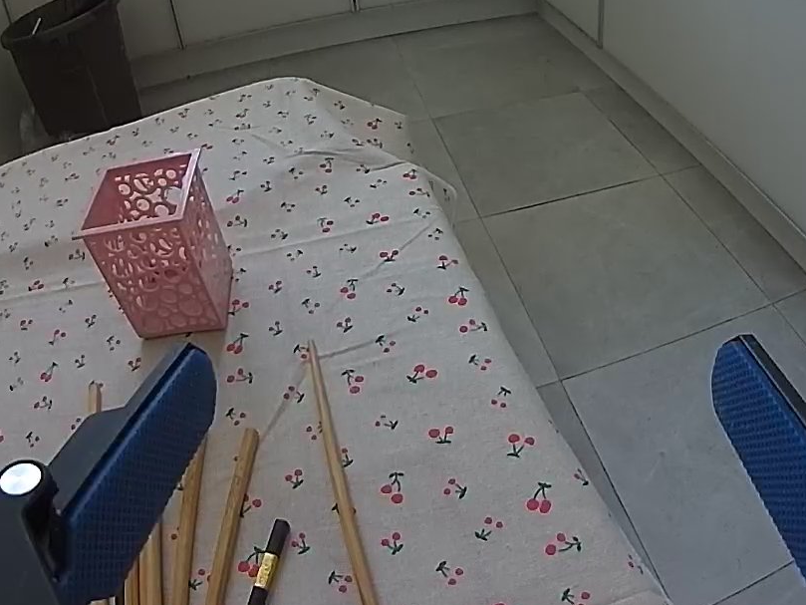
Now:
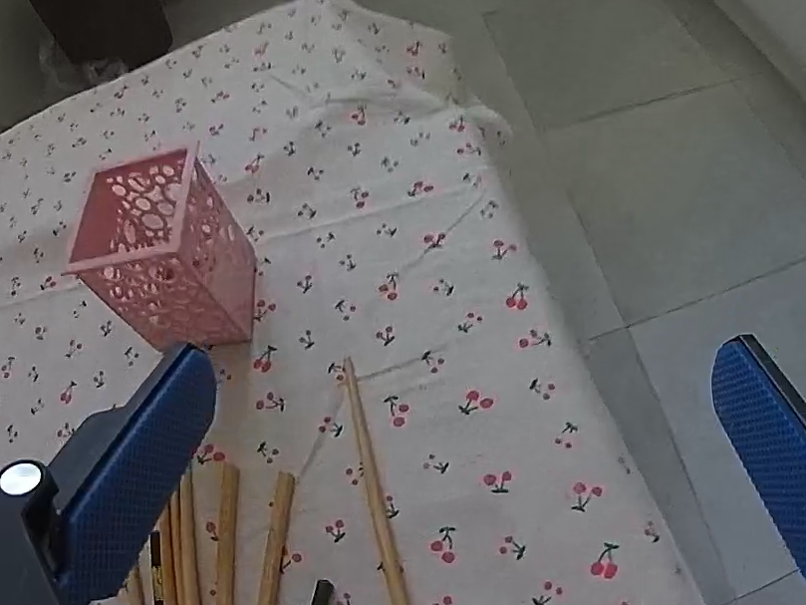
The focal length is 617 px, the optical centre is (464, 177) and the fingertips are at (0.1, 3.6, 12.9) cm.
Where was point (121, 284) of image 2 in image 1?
[123, 256]
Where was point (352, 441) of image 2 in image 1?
[312, 405]
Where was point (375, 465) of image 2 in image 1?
[332, 424]
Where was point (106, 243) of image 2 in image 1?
[113, 222]
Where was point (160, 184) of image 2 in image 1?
[162, 187]
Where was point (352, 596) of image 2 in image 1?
[307, 536]
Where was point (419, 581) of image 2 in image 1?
[370, 520]
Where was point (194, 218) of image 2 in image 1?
[194, 210]
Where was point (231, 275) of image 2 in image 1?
[215, 273]
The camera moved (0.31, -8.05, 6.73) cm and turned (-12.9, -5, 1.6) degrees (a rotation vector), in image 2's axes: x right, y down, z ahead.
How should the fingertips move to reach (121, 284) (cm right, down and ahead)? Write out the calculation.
Match in image 1: (123, 256)
Lens distortion: significant, but it mostly cancels in the depth
Without the rotation = (123, 256) rotated by (12.9, 5, -1.6) degrees = (192, 124)
Disparity in y = 124 - 284 = -160 px
Pixels from centre = 124 - 177 = -53 px
Depth = (focal length * move down - pixels from centre * move ahead) / disparity = (617 * (-8.05) - (-53) * 6.73) / (-160) = (-4966.85 - (-356.69)) / (-160) = -4610.16 / (-160) = 28.8 cm
Right of the camera ≈ -18.3 cm
Down from the camera ≈ 5.7 cm
Offset = (right, down, depth) - fingertips = (-18.3, 5.7, 28.8) - (0.1, 3.6, 12.9) = (-18.4, 2.1, 15.9) cm
Between the fingers? no
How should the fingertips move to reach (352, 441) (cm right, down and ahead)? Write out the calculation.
Match in image 1: (312, 405)
Lens distortion: significant, but it mostly cancels in the depth
Without the rotation = (312, 405) rotated by (12.9, 5, -1.6) degrees = (379, 258)
Disparity in y = 258 - 441 = -183 px
Pixels from centre = 258 - 177 = 81 px
Depth = (focal length * move down - pixels from centre * move ahead) / disparity = (617 * (-8.05) - 81 * 6.73) / (-183) = (-4966.85 - 545.13) / (-183) = -5511.98 / (-183) = 30.1 cm
Right of the camera ≈ -6.0 cm
Down from the camera ≈ 14.0 cm
Offset = (right, down, depth) - fingertips = (-6.0, 14.0, 30.1) - (0.1, 3.6, 12.9) = (-6.1, 10.4, 17.2) cm
Between the fingers? no
